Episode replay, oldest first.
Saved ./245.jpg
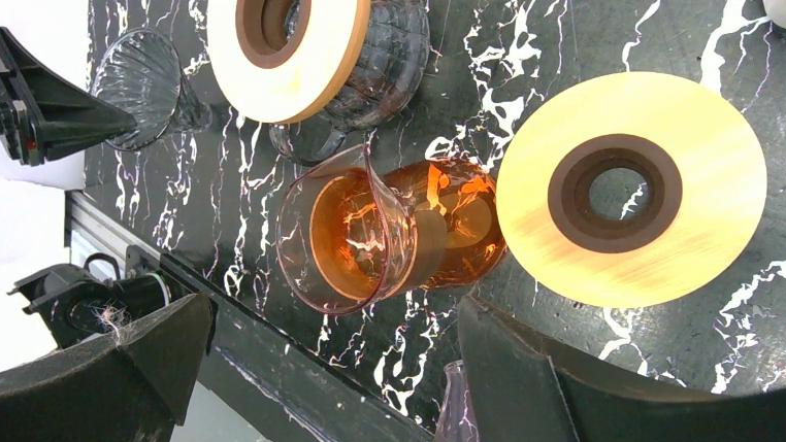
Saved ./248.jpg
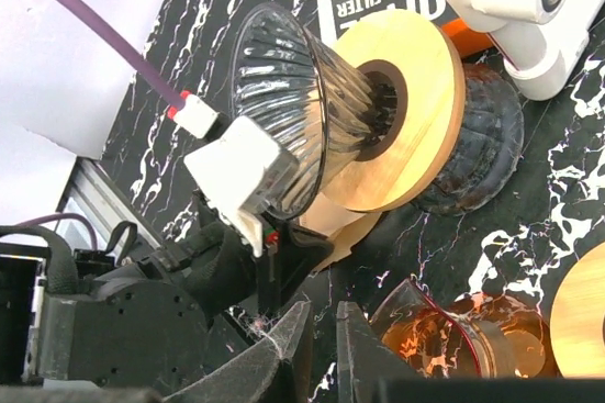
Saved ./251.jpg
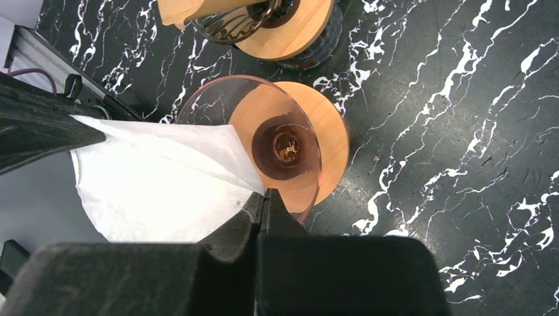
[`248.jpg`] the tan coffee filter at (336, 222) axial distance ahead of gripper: 19.3 centimetres.
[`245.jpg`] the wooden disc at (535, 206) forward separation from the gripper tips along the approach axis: 9.7 centimetres.
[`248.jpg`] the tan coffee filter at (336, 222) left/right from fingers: Right by 0.2 centimetres.
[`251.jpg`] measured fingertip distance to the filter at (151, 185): 6.2 centimetres.
